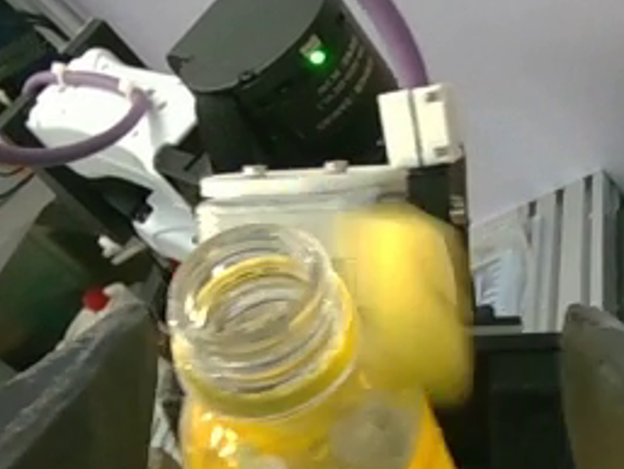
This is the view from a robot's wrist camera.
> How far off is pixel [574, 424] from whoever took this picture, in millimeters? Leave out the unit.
139
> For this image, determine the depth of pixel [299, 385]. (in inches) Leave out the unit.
6.2
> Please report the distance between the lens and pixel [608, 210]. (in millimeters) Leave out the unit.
800
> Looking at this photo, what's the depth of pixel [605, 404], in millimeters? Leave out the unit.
120
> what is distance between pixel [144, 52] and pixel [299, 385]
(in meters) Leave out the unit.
0.757
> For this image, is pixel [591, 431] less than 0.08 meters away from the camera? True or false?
False.
